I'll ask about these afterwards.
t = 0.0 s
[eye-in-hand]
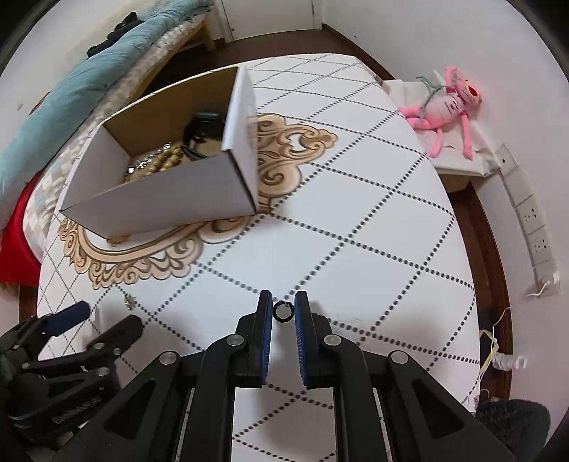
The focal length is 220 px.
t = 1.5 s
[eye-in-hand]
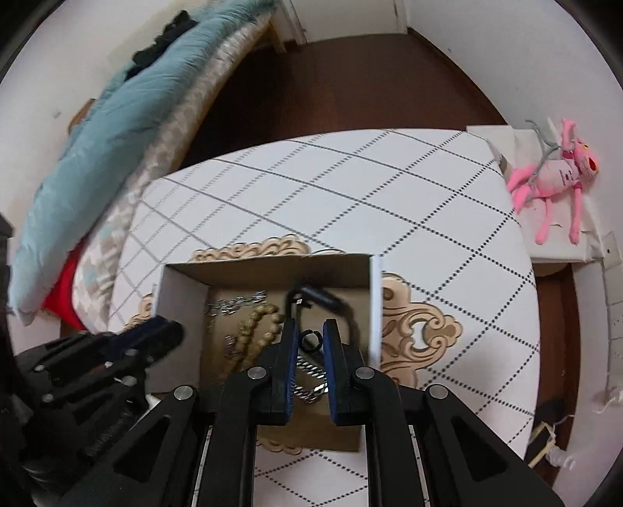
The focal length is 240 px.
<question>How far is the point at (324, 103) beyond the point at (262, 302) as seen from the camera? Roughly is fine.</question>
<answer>75 cm</answer>
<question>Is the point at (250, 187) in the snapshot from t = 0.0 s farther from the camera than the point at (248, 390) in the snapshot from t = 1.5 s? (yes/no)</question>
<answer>yes</answer>
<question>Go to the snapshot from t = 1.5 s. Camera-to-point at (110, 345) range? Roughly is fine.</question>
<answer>10 cm</answer>
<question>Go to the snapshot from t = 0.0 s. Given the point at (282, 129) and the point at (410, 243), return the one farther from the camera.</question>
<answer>the point at (282, 129)</answer>
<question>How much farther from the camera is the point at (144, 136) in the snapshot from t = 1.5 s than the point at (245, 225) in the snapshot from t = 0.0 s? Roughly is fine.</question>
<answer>21 cm</answer>
